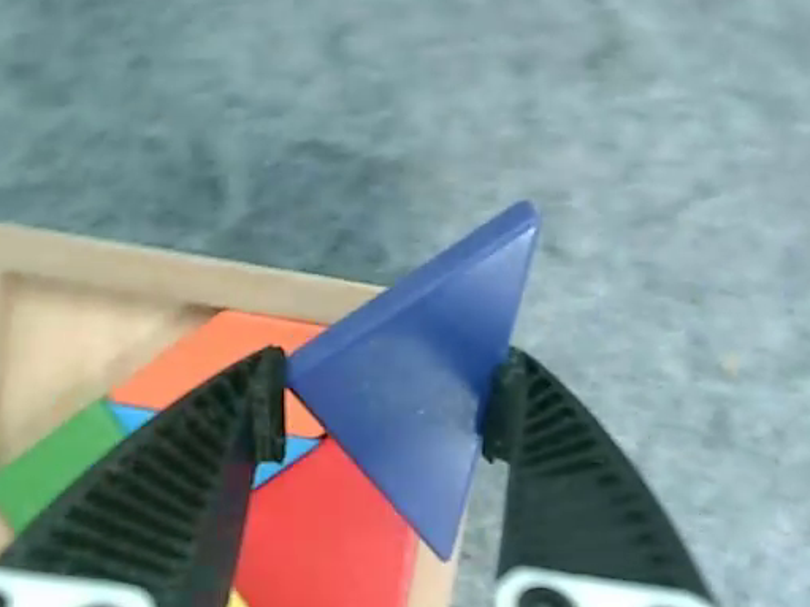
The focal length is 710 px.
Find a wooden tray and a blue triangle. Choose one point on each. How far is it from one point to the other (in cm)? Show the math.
Wooden tray: at (62, 314), depth: about 16.6 cm
Blue triangle: at (393, 379), depth: about 11.7 cm
Difference across the image: about 7.3 cm
Depth difference = 16.6 - 11.7 = 4.9 cm
Total distance = sqrt(difference across the image^2 + depth difference^2) = sqrt(7.3^2 + 4.9^2) = 8.8 cm
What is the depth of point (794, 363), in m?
0.157
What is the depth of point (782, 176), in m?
0.154
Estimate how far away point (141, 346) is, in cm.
16.7
